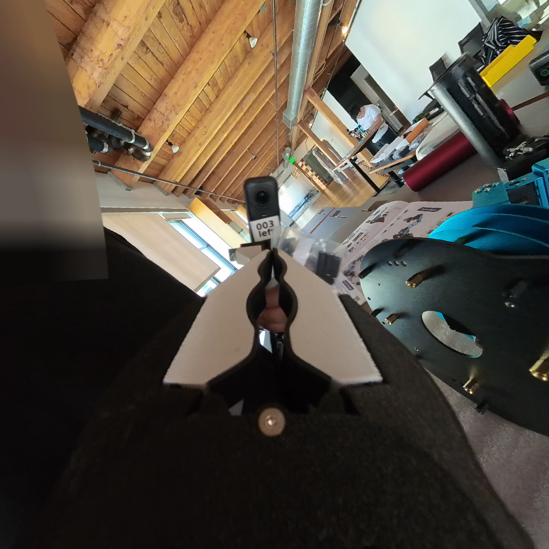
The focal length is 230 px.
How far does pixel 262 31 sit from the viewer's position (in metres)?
3.767

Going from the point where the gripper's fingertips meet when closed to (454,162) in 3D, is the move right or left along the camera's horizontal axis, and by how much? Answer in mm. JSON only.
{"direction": "right", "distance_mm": 399}

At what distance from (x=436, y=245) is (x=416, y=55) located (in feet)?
22.867

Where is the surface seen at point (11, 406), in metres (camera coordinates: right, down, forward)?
(-0.176, 0.089, 0.154)

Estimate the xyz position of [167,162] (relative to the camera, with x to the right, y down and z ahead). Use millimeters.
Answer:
(-2002, -2087, 4295)

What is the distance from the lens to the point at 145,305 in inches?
10.82

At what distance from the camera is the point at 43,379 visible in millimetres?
172

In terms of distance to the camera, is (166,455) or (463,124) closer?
(166,455)

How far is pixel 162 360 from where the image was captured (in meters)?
0.069

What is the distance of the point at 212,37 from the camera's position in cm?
284.7

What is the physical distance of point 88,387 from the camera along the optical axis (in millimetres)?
187

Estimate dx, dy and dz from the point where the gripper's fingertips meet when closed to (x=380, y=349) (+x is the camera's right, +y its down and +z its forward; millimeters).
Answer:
(34, 39, -80)

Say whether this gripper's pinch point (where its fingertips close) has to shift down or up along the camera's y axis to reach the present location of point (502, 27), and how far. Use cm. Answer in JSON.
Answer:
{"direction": "up", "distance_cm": 234.6}

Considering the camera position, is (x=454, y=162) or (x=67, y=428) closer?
(x=67, y=428)

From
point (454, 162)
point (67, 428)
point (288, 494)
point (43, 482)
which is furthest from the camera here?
point (454, 162)

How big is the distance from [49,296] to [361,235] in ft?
2.102

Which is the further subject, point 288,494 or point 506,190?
point 506,190

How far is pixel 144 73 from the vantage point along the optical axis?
260.2 cm

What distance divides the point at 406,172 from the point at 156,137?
3.616 m

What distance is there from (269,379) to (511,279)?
0.254 metres

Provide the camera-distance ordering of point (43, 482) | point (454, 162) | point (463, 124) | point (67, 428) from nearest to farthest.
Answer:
point (43, 482), point (67, 428), point (463, 124), point (454, 162)

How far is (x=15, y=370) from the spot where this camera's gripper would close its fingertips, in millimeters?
204

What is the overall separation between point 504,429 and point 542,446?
20 mm

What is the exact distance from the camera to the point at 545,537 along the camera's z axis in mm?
123

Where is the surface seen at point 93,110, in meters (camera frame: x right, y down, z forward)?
(-1.654, -1.500, 2.110)

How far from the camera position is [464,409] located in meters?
0.191

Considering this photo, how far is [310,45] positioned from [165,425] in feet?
17.785
